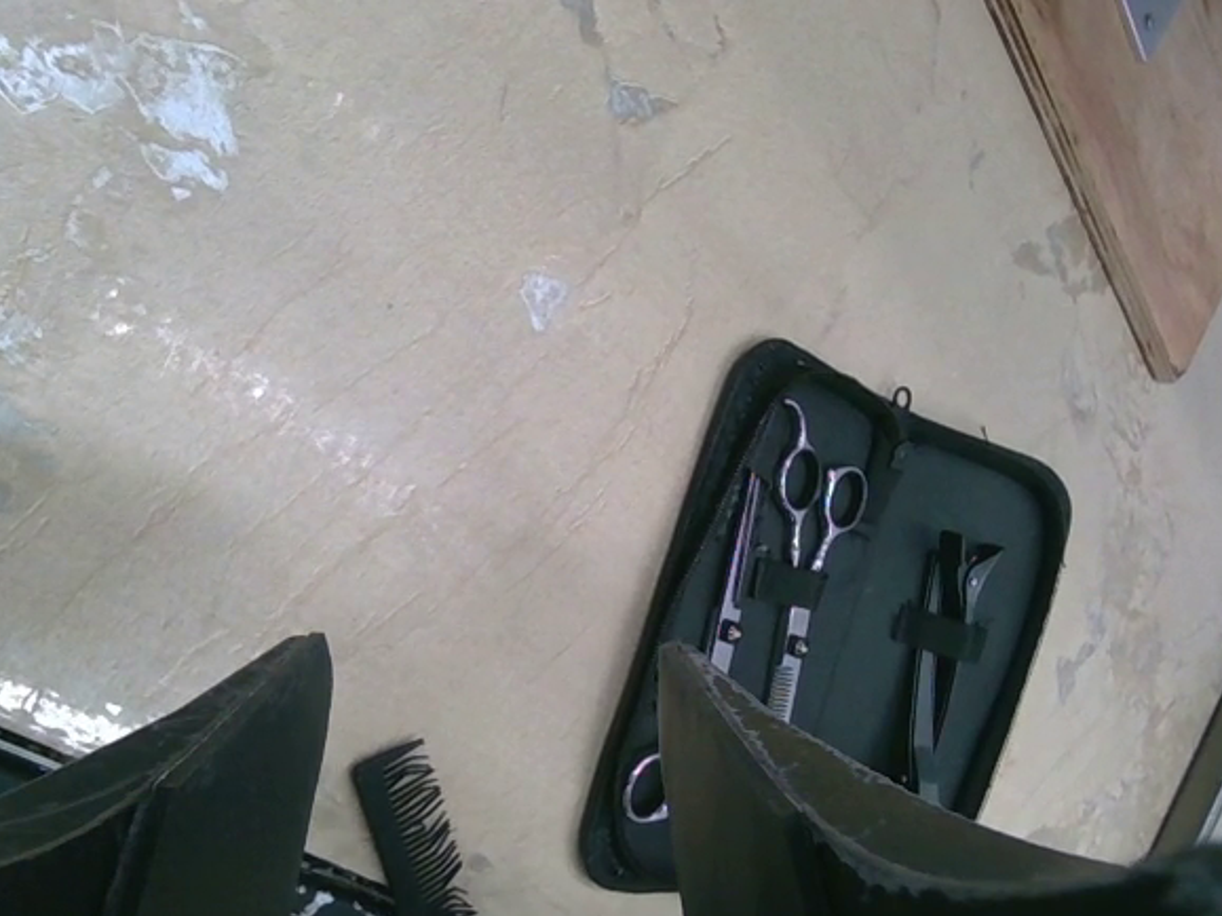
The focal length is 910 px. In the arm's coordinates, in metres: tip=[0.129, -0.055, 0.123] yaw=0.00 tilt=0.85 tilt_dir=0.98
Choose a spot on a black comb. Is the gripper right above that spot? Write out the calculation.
Black comb: pixel (395, 779)
Going straight down, the gripper lands at: (269, 541)
Gap right in the image ≈ 0.036 m
Gap up in the image ≈ -0.079 m
Image right, in the arm's axes = (cos(yaw), sin(yaw)) = (cos(0.00), sin(0.00)) = (1.000, 0.000)
Image up, in the arm's axes = (-sin(yaw), cos(yaw)) = (0.000, 1.000)
Move = gap right * image right + gap up * image up = 0.036 * (1.000, 0.000) + (-0.079) * (0.000, 1.000) = (0.036, -0.079) m
New position = tip + move = (0.129, -0.055) + (0.036, -0.079) = (0.165, -0.134) m
Distance to move = sqrt(0.036^2 + (-0.079)^2) = 0.087 m
Lined up (within 0.02 m)? 0.087 >= 0.02, so no
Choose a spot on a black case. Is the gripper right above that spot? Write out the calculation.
Black case: pixel (955, 484)
Going straight down, the gripper lands at: (269, 541)
Gap right in the image ≈ 0.289 m
Gap up in the image ≈ 0.000 m
Image right, in the arm's axes = (cos(yaw), sin(yaw)) = (cos(0.00), sin(0.00)) = (1.000, 0.000)
Image up, in the arm's axes = (-sin(yaw), cos(yaw)) = (0.000, 1.000)
Move = gap right * image right + gap up * image up = 0.289 * (1.000, 0.000) + 0.000 * (0.000, 1.000) = (0.289, 0.000) m
New position = tip + move = (0.129, -0.055) + (0.289, 0.000) = (0.418, -0.055) m
Distance to move = sqrt(0.289^2 + 0.000^2) = 0.289 m
Lined up (within 0.02 m)? 0.289 >= 0.02, so no
